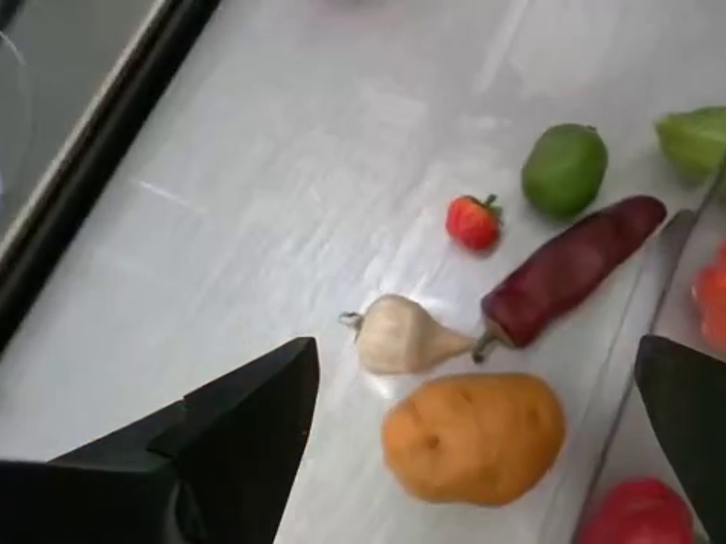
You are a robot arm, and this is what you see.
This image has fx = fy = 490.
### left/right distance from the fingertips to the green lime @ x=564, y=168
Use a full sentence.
Compared with the fingertips, the green lime @ x=564, y=168 sits off to the side by 6.0 cm right.

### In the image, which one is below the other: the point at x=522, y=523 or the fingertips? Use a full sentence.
The point at x=522, y=523 appears below the fingertips in the image.

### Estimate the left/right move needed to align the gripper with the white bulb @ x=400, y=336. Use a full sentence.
To line the gripper up with the white bulb @ x=400, y=336, it needs to move 2.7 cm left.

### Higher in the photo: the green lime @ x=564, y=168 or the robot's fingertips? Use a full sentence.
In the photo, the green lime @ x=564, y=168 appears higher than the robot's fingertips.

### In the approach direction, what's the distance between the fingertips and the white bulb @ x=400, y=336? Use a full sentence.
Ignoring sideways offset, the white bulb @ x=400, y=336 is ahead of the fingertips along the gripper's pointing direction by 13.0 cm.

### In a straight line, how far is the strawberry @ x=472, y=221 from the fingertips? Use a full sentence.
The distance from the fingertips to the strawberry @ x=472, y=221 is 17.5 cm.

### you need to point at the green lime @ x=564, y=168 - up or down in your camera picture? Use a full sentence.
In my own camera frame, to point at the green lime @ x=564, y=168 I have to go up.

